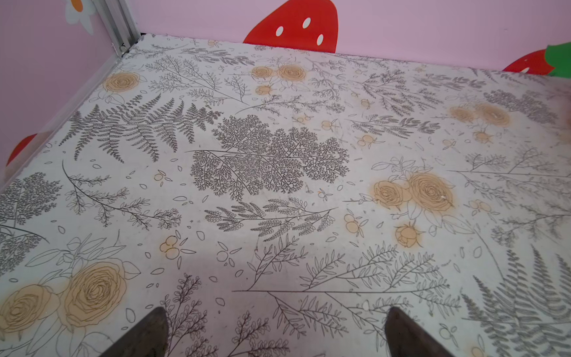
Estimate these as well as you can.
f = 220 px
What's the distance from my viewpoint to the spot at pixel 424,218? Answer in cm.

about 19.5 cm

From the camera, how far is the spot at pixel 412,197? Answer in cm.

about 20.7 cm

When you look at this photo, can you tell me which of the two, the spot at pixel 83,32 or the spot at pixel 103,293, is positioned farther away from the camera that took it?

the spot at pixel 83,32

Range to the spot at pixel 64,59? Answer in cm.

about 28.4 cm

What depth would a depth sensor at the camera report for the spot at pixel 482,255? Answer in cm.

about 17.9 cm

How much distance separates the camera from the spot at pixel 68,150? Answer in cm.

about 20.9 cm

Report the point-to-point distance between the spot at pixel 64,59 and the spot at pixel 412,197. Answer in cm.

about 44.0 cm

